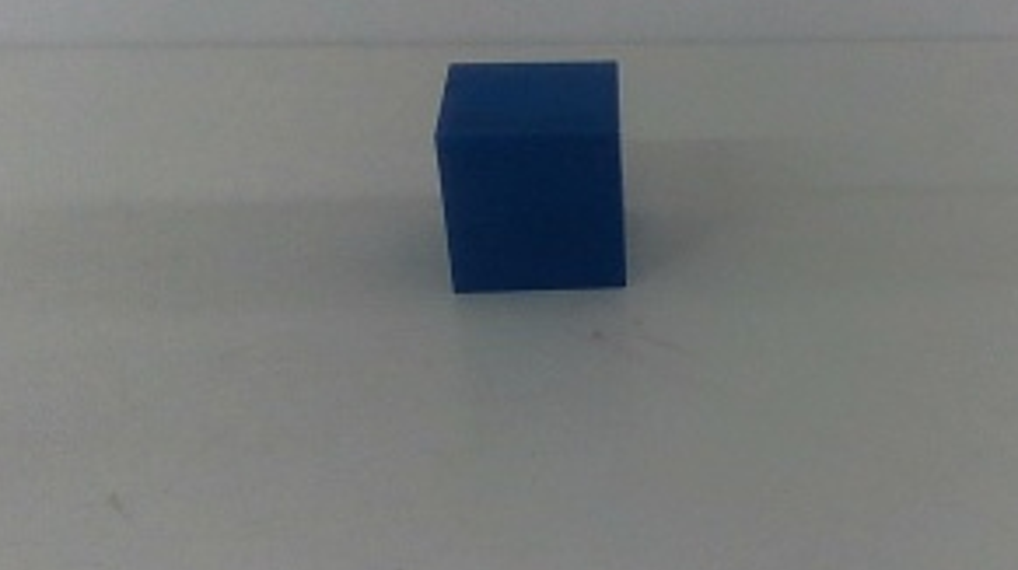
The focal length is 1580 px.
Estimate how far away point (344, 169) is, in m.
0.543
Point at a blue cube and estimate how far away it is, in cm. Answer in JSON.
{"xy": [526, 176], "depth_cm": 44.9}
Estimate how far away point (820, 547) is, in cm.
37.2
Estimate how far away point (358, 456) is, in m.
0.402
